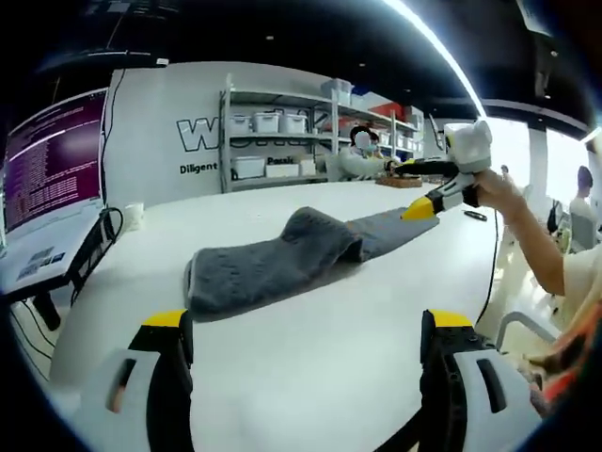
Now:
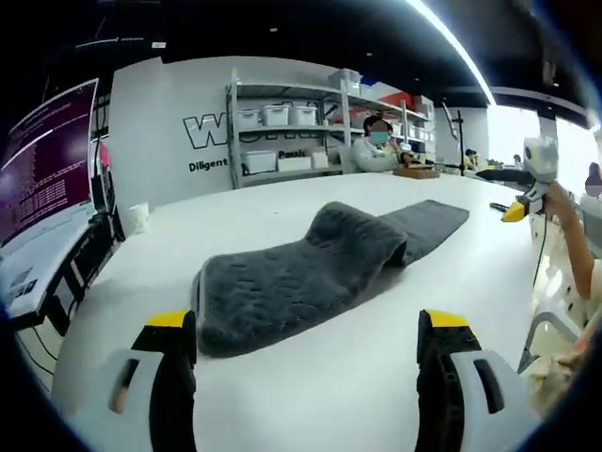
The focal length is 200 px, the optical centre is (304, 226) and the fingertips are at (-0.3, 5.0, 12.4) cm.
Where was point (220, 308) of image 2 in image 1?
[206, 286]
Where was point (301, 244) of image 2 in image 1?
[276, 241]
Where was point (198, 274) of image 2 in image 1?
[190, 262]
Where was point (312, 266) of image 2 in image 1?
[283, 257]
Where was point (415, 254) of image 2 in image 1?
[372, 252]
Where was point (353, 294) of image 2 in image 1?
[311, 279]
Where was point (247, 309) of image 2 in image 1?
[227, 286]
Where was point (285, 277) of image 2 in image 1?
[260, 264]
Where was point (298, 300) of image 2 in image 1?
[268, 281]
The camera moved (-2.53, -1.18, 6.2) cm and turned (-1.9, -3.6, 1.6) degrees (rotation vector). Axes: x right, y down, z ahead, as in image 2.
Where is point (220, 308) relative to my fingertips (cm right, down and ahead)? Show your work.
Match in image 1: (206, 286)
Lens distortion: too large to triangulate
Depth ≈ 18.8 cm
Right of the camera ≈ -9.1 cm
Down from the camera ≈ 8.9 cm
From the fingertips = (right, down, depth) − fingertips = (-9.1, 8.9, 18.8) − (-0.3, 5.0, 12.4) = (-8.8, 3.9, 6.4) cm
Between the fingers? no
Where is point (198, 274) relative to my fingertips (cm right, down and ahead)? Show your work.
Match in image 1: (190, 262)
Lens distortion: large, but it has little effect on this depth
Without the rotation = (190, 262) rotated by (1.9, 3.6, -1.6) degrees = (208, 257)
Parallax in y = 257 − 274 = -17 px
Pixels from centre = 257 − 226 = 31 px
Depth = (focal length × move down − pixels from centre × move ahead) / parallax = (200 × (-1.18) − 31 × 6.2) / (-17) = (-236 − 192.2) / (-17) = -428.2 / (-17) = 25.2 cm
Right of the camera ≈ -15.2 cm
Down from the camera ≈ 6.9 cm
From the fingertips = (right, down, depth) − fingertips = (-15.2, 6.9, 25.2) − (-0.3, 5.0, 12.4) = (-14.9, 1.9, 12.8) cm
Between the fingers? no
